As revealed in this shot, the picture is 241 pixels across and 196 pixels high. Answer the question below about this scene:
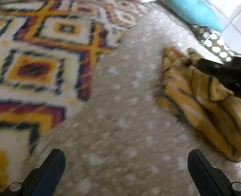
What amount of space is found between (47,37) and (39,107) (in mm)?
138

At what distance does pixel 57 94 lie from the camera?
18.6 centimetres

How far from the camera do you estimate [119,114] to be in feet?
0.671

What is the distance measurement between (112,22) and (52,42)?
0.190 m

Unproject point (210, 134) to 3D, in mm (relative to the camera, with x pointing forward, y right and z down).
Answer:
(254, 149, 61)

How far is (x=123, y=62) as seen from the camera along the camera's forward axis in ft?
0.938

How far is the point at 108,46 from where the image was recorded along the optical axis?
1.000 feet

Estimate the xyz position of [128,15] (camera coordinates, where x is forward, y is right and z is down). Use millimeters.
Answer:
(484, 24, -254)

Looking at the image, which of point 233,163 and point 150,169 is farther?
point 233,163

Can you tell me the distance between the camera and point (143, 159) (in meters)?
0.176

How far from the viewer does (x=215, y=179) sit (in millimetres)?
72

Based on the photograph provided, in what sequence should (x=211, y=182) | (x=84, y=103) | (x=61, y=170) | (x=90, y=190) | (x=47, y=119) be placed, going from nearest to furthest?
(x=211, y=182), (x=61, y=170), (x=90, y=190), (x=47, y=119), (x=84, y=103)

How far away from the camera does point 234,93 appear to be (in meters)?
0.239

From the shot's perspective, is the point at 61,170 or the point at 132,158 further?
the point at 132,158

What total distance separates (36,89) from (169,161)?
0.583 feet

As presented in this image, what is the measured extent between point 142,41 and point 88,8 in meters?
0.157

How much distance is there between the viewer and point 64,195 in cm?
11.4
